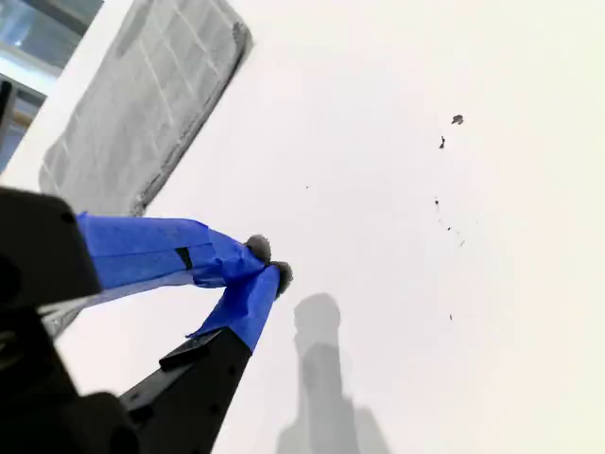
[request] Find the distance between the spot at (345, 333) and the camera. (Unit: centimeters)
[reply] ~14.6 centimeters
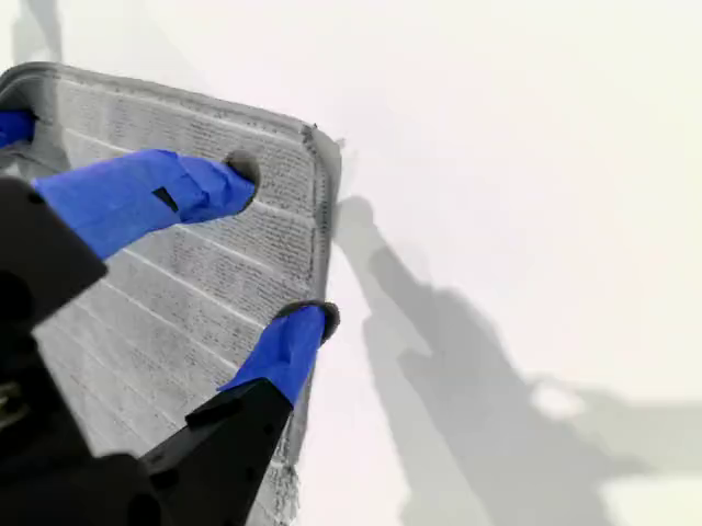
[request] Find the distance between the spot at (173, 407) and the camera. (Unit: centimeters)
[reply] ~26.7 centimeters
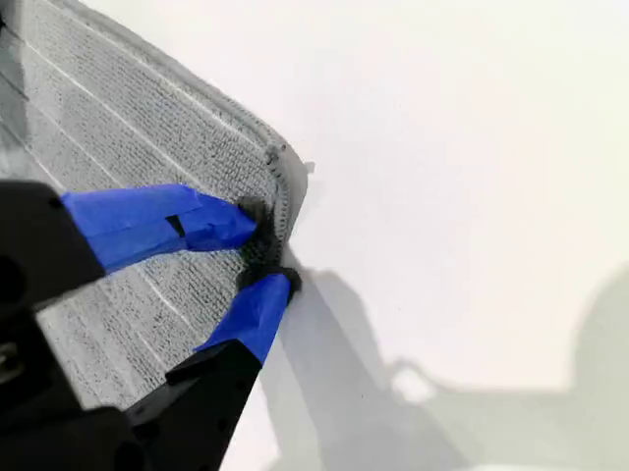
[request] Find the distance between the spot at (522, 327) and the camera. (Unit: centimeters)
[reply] ~10.7 centimeters
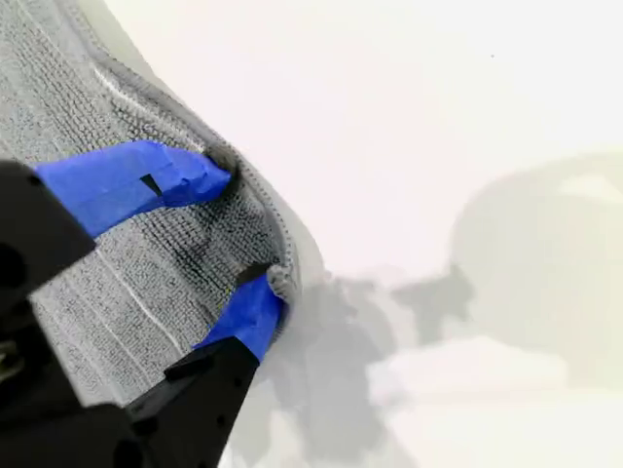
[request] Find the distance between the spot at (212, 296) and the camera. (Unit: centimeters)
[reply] ~15.9 centimeters
